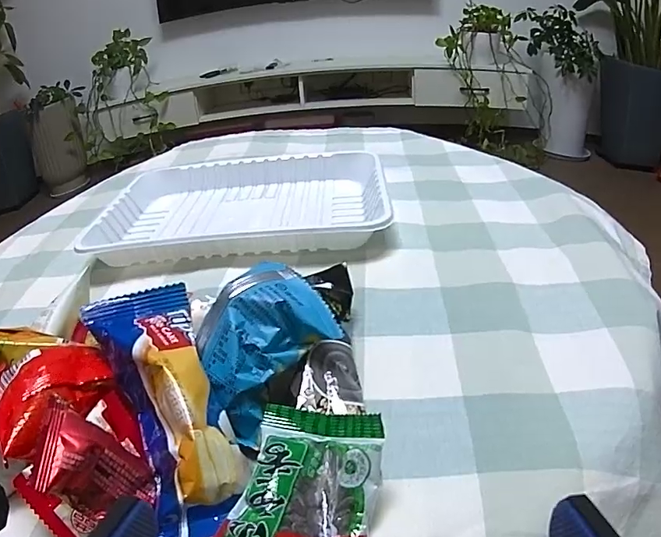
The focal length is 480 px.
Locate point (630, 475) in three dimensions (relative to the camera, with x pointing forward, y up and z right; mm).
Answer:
(186, -96, 150)

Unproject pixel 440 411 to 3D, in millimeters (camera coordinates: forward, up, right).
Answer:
(224, -70, 55)

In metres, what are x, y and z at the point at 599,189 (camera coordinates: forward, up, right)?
(1.809, 0.385, 1.134)

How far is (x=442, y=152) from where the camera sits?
0.583 meters

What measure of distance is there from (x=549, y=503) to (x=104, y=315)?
8.80 inches

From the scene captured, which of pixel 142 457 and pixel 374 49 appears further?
pixel 374 49

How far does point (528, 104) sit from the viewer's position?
2.144 meters

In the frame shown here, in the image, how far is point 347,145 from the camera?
0.644 metres

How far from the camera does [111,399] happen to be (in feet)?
0.651

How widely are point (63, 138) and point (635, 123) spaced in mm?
2761

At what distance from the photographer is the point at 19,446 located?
16.1 centimetres

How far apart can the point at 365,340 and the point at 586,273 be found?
18.1cm

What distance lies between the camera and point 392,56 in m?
2.144

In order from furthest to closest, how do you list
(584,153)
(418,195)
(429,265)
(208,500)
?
(584,153) > (418,195) > (429,265) > (208,500)

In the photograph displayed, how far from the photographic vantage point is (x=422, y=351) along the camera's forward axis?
0.872ft

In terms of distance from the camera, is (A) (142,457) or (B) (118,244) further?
(B) (118,244)

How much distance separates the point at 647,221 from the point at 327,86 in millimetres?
1507

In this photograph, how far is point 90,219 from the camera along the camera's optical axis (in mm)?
531

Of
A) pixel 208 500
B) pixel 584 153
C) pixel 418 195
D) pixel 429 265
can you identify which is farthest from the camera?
pixel 584 153

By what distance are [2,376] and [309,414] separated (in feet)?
0.507

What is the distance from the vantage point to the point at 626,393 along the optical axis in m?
0.218

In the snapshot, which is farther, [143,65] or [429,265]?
[143,65]

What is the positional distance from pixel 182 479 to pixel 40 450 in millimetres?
59
